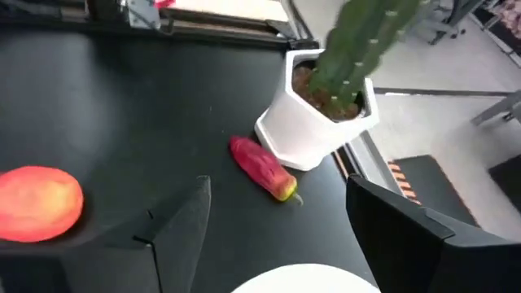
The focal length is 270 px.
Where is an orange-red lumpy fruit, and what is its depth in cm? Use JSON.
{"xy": [41, 191], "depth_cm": 23.7}
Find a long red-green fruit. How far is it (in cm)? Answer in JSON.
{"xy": [256, 159], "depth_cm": 37.5}
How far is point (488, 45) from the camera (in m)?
3.640
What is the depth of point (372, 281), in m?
0.369
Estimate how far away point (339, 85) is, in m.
0.314
